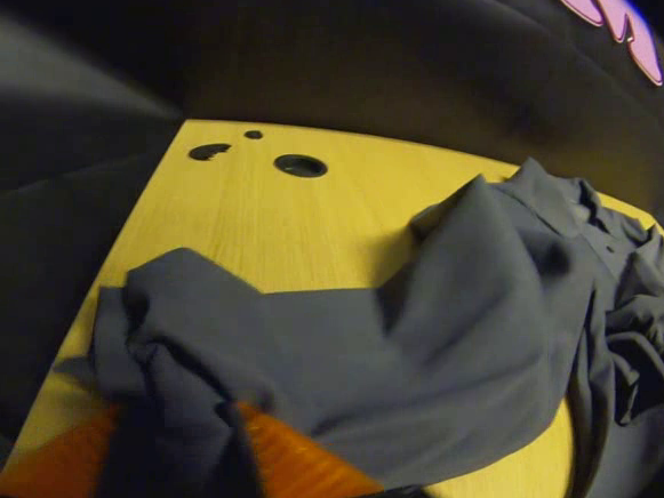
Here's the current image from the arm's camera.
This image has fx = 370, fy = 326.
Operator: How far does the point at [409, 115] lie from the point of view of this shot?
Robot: 415 millimetres
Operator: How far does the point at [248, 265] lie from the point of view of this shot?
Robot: 219 millimetres
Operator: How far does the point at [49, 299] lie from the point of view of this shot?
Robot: 320 millimetres
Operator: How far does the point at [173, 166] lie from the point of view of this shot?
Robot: 297 millimetres
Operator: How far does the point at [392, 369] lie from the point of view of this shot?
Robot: 173 millimetres
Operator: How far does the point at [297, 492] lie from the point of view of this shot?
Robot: 79 millimetres
